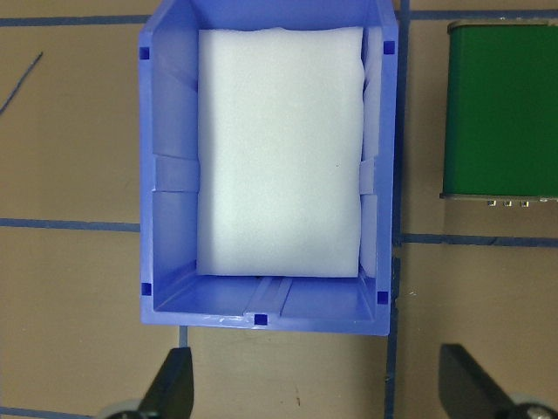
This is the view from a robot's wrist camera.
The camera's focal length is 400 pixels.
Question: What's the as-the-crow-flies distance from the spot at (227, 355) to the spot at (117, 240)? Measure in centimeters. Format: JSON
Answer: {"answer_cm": 18.7}

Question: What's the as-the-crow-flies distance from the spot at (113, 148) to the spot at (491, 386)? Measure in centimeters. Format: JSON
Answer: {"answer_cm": 45.3}

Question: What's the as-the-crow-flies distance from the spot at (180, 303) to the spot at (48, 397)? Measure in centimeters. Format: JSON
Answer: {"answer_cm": 29.0}

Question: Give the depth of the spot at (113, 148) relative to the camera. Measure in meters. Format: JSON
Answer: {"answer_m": 0.468}

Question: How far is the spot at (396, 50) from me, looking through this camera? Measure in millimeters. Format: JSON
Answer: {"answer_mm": 298}

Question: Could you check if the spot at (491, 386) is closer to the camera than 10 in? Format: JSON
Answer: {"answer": true}

